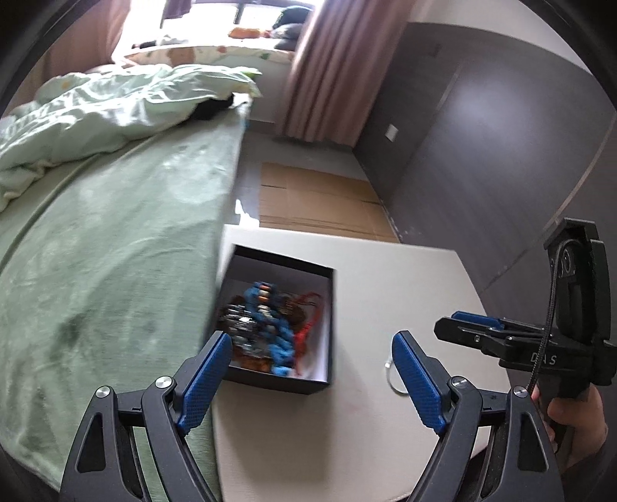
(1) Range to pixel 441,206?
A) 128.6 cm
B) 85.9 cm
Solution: B
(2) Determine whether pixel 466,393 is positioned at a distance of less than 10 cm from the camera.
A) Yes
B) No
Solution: A
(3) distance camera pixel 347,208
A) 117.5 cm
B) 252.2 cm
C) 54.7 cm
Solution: A
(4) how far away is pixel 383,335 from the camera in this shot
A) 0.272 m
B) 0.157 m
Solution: A
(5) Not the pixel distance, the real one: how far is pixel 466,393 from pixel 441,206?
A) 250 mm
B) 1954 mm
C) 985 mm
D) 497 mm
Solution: C
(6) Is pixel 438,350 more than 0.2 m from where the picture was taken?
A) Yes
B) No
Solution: A
